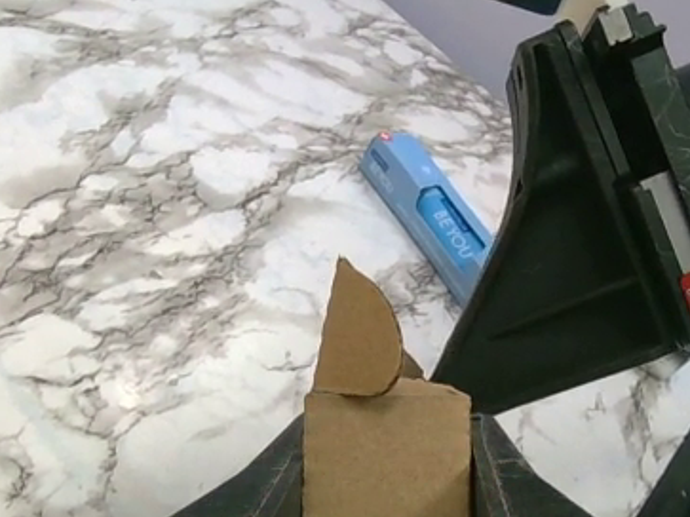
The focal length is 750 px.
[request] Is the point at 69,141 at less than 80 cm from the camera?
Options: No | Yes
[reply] Yes
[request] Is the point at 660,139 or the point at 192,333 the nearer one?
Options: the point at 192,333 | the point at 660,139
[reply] the point at 660,139
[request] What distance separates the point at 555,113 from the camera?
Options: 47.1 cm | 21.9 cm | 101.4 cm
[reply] 21.9 cm
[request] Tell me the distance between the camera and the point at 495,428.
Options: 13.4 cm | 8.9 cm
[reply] 13.4 cm
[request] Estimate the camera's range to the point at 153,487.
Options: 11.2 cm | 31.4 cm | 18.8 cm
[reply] 31.4 cm
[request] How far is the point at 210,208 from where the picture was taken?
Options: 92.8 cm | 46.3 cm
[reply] 46.3 cm
